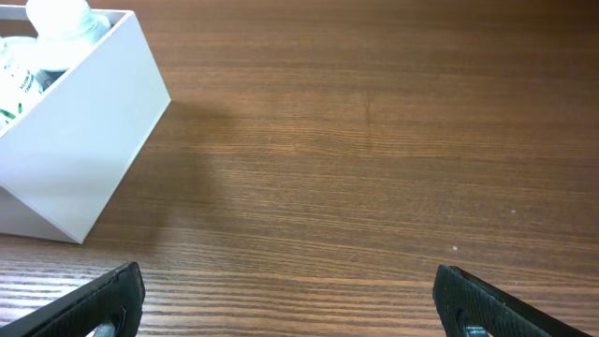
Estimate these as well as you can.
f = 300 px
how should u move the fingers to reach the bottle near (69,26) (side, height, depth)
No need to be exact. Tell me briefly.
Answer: Move 7 inches left, 3 inches up and 7 inches forward.
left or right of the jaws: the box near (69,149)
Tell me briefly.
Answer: Looks like left.
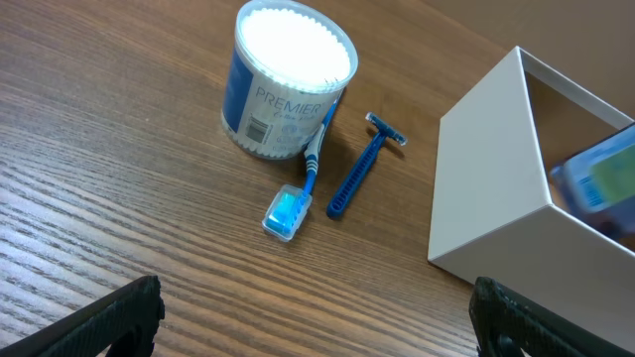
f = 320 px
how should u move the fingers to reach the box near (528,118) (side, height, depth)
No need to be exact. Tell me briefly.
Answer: Move 6 inches right, 1 inch up and 6 inches forward.
